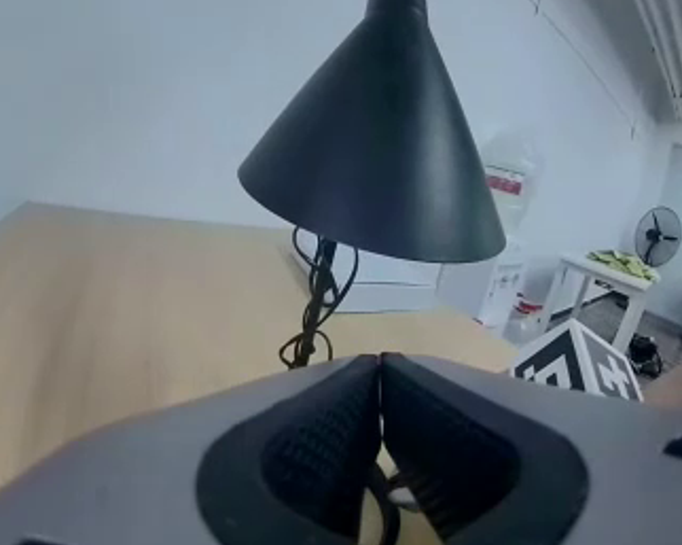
Between point 221,261 and point 411,117, the greater distance from the camera belongs to point 221,261.
Point 418,253 lies at roughly 12.1 cm from the camera.
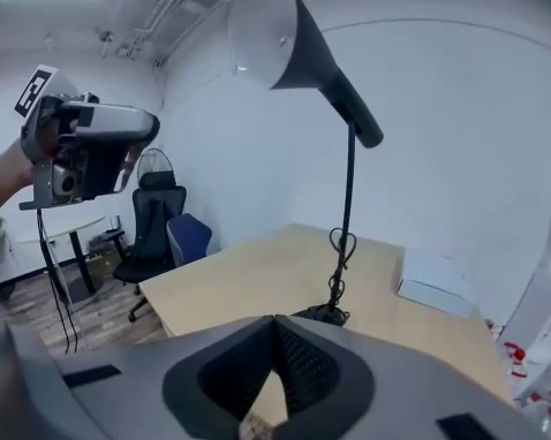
Between point 356,144 and point 300,158, the greater distance from the camera belongs to point 300,158.
Point 259,289 lies at roughly 50.0 cm from the camera.
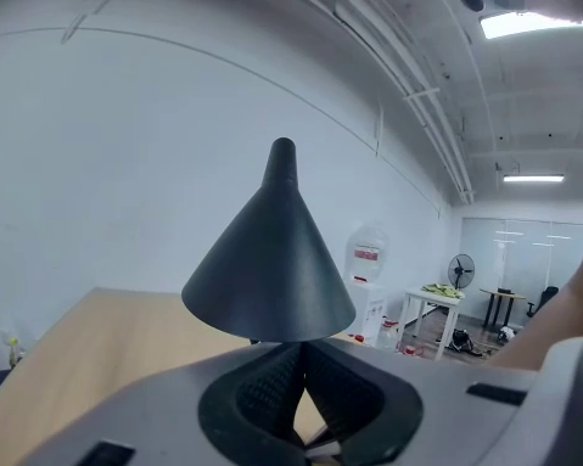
Between point 403,172 and point 345,247, the greater distance from the camera belongs to point 403,172.
Point 202,229 lies at roughly 90.8 cm from the camera.
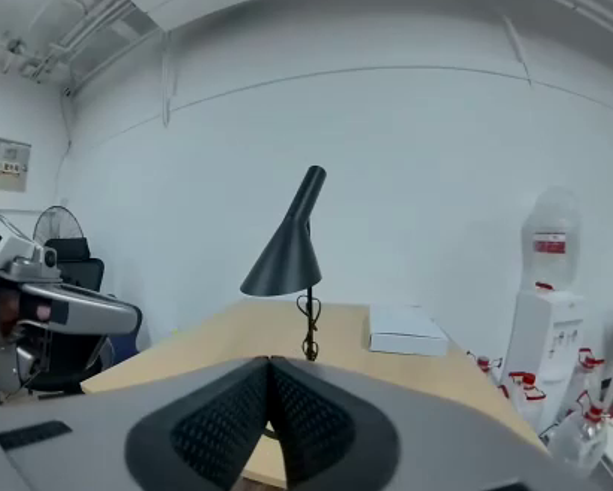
Between point 149,273 and point 293,123, the greater distance from the camera belongs to point 149,273.
Point 127,197 lies at roughly 150.5 cm from the camera.
